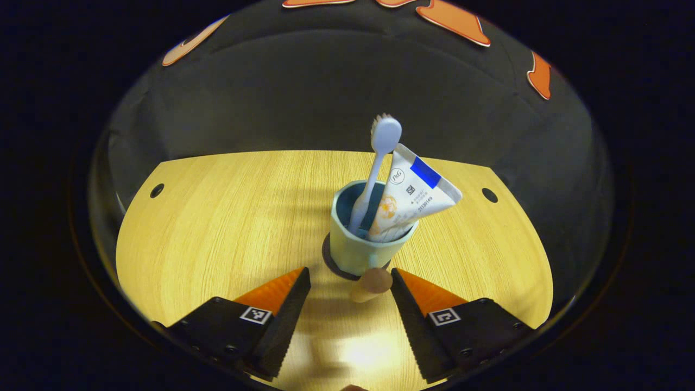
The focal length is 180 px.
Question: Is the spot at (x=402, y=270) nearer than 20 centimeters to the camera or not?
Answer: Yes

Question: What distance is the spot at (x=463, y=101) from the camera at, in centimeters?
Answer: Approx. 23.4 centimeters

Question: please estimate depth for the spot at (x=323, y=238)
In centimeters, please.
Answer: Approx. 23.5 centimeters

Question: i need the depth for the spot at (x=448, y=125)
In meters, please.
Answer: Approx. 0.293 meters

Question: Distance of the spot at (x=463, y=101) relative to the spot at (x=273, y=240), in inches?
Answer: Approx. 17.3 inches

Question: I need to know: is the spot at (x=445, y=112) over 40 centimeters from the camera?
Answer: No

